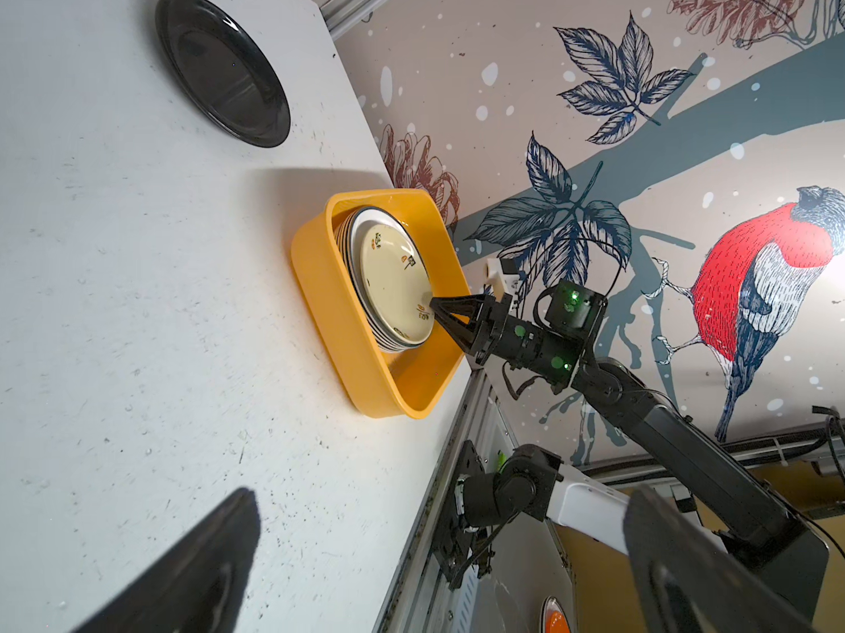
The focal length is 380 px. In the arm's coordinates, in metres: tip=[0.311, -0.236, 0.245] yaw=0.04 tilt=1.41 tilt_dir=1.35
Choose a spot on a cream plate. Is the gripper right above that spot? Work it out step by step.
Cream plate: pixel (391, 267)
Going straight down, the gripper lands at: (2, 604)
Error right in the picture ≈ 0.175 m
Error up in the picture ≈ 0.350 m
Picture right, in the arm's axes = (cos(yaw), sin(yaw)) = (cos(0.04), sin(0.04)) = (0.999, 0.040)
Picture up, in the arm's axes = (-sin(yaw), cos(yaw)) = (-0.040, 0.999)
Move = error right × picture right + error up × picture up = 0.175 × (0.999, 0.040) + 0.350 × (-0.040, 0.999) = (0.161, 0.357) m
New position = tip + move = (0.311, -0.236) + (0.161, 0.357) = (0.472, 0.121) m
Distance to move = √(0.161² + 0.357²) = 0.392 m
Lined up (within 0.02 m)? 0.392 ≥ 0.02, so no
